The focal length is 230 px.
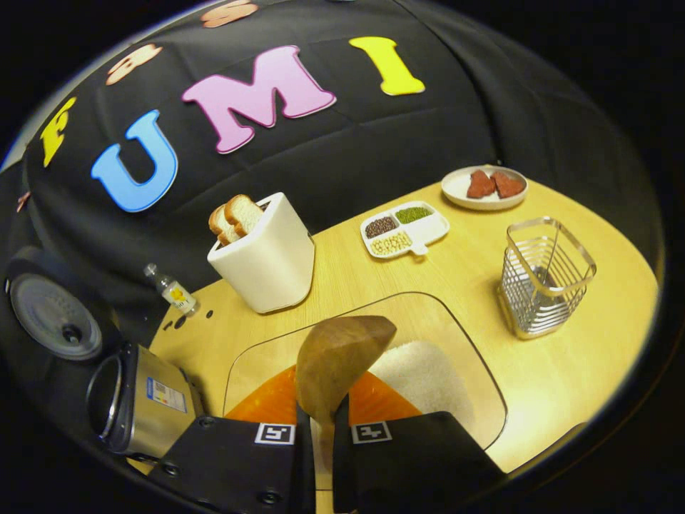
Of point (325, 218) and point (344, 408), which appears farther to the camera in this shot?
point (325, 218)

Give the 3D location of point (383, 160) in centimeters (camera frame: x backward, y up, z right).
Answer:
(-60.0, 31.2, 12.3)

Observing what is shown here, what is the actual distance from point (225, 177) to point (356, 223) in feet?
1.22

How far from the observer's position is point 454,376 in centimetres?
18.9

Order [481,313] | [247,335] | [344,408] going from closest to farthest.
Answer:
[344,408], [481,313], [247,335]

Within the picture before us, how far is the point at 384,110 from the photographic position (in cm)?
51.8

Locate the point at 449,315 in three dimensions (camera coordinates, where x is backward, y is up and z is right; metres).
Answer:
(-0.257, -0.082, 0.137)

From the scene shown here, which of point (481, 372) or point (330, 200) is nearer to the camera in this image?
point (481, 372)

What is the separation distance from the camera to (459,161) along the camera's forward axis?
65.3 cm

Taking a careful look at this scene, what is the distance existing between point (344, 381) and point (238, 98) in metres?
0.67

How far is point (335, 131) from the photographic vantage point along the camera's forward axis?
1.729 ft

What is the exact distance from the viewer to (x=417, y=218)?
1.454 ft

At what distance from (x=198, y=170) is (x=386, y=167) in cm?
52.5

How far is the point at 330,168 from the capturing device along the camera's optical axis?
578 millimetres

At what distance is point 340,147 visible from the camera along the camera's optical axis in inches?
21.80

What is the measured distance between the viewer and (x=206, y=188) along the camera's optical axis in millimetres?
513

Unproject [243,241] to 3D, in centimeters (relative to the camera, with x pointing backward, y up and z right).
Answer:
(-30.2, 2.5, -13.9)

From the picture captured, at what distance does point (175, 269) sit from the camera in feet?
1.97

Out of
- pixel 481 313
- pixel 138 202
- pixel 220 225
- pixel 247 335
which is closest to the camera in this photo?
pixel 481 313

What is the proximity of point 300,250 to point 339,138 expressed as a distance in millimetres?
379

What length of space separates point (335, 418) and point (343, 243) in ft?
1.42

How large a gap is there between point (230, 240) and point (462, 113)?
2.762ft

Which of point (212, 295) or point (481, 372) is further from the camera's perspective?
point (212, 295)
